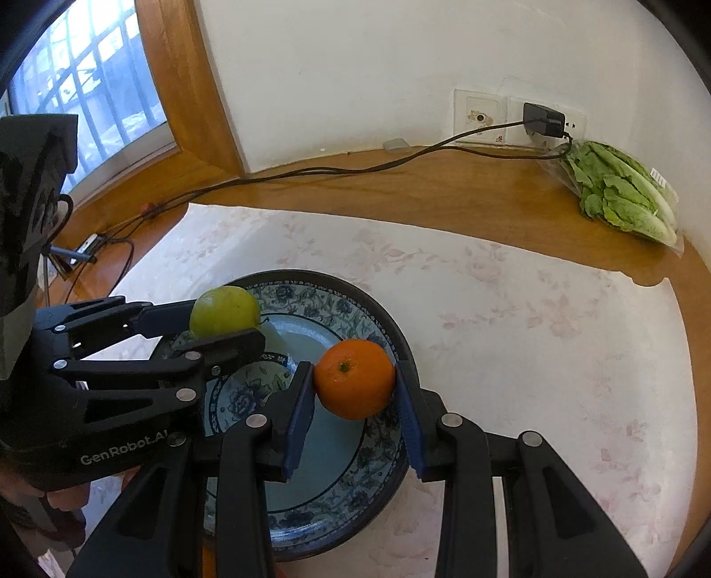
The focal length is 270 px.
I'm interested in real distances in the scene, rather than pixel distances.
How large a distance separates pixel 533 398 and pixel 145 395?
7.01 inches

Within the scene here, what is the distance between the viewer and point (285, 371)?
15.1 cm

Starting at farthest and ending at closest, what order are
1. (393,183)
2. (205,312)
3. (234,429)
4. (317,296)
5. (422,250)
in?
(393,183)
(422,250)
(317,296)
(205,312)
(234,429)

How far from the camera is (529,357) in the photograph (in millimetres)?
139

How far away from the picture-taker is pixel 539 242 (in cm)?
20.8

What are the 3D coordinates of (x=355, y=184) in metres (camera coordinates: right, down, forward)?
(-0.002, -0.136, 0.307)

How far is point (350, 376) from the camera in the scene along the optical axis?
0.105 metres

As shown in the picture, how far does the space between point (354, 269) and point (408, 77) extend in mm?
307

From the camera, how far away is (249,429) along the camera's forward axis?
0.070 meters

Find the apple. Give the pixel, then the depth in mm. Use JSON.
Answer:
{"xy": [225, 311], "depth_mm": 138}

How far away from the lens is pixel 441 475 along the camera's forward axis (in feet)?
0.208

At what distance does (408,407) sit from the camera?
8.7cm

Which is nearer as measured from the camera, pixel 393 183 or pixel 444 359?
pixel 444 359

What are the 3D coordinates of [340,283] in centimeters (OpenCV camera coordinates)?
(-1.0, -0.9, 17.0)

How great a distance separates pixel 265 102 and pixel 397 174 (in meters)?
0.222

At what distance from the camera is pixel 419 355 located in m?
0.154

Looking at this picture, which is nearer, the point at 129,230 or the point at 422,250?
the point at 422,250

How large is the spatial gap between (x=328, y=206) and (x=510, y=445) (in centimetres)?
27.0
